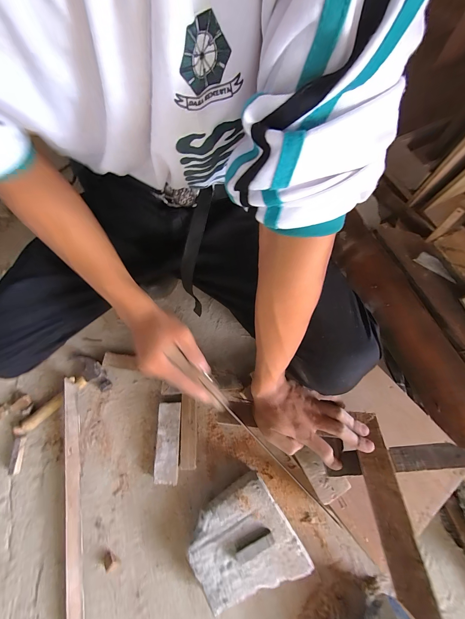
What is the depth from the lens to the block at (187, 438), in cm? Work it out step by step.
Edges: (189, 397), (187, 471)
True size across the line of sight ≈ 17.8 cm
Size in pixels = √((189 - 187)² + (471 - 397)²) = 74 px
Focal length ≈ 250 px
Depth = focal length · true size / size in pixels = 250 · 17.8 / 74 = 60.1 cm
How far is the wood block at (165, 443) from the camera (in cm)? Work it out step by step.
Edges: (169, 402), (165, 485)
True size across the line of sight ≈ 19.7 cm
Size in pixels = √((169 - 165)² + (485 - 402)²) = 83 px
Depth = focal length · true size / size in pixels = 250 · 19.7 / 83 = 59.3 cm
